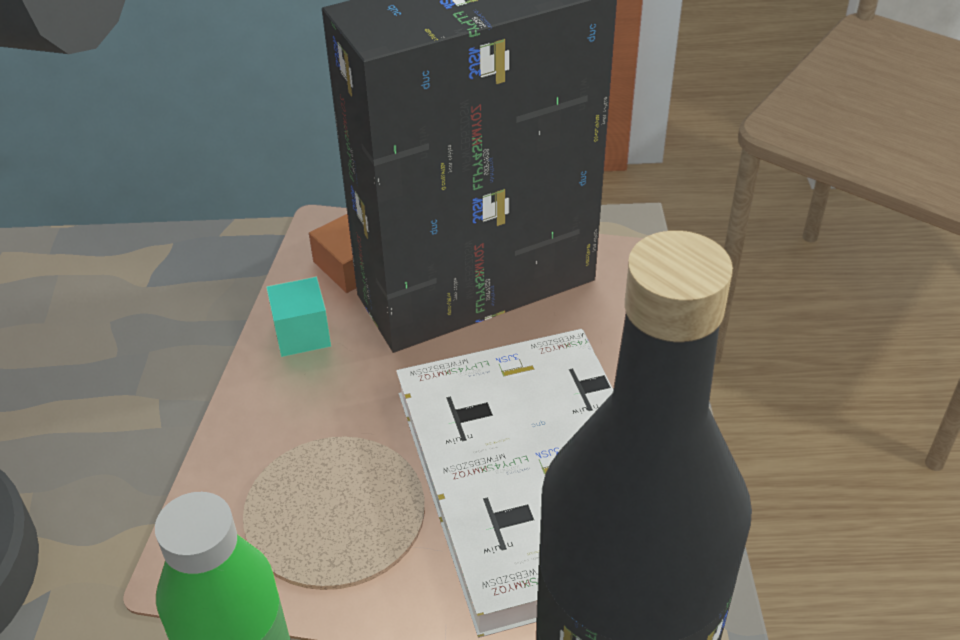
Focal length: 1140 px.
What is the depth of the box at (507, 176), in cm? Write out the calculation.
Actual size ~ 16.0 cm
Endpoints: (342, 176), (603, 176)
Apparent size = 603 - 342 = 261 px
Distance from the camera = focal length * actual size / apparent size = 1140 * 16.0 / 261 = 69.9 cm
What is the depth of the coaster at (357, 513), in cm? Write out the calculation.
Actual size ~ 10.1 cm
Endpoints: (243, 513), (424, 513)
Apparent size = 424 - 243 = 181 px
Distance from the camera = focal length * actual size / apparent size = 1140 * 10.1 / 181 = 63.6 cm
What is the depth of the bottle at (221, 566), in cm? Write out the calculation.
Actual size ~ 4.5 cm
Endpoints: (163, 566), (270, 566)
Apparent size = 270 - 163 = 107 px
Distance from the camera = focal length * actual size / apparent size = 1140 * 4.5 / 107 = 47.9 cm
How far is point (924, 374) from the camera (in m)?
1.876
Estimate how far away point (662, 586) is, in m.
0.386
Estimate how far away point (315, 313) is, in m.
0.706
